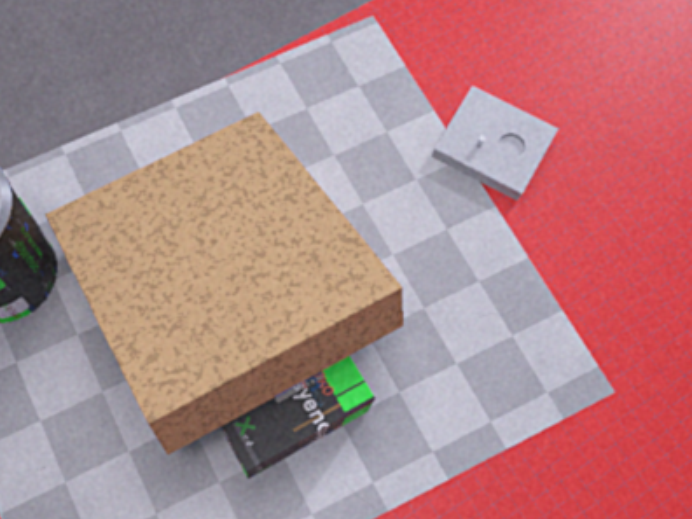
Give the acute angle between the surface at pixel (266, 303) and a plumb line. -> ~72 deg.
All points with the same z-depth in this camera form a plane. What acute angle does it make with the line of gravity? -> ~67 deg.
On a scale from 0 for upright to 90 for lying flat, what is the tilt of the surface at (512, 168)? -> ~90 deg.
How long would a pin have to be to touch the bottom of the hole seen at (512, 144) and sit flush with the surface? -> ~0.4 cm.
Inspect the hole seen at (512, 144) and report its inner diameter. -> ~1.9 cm.
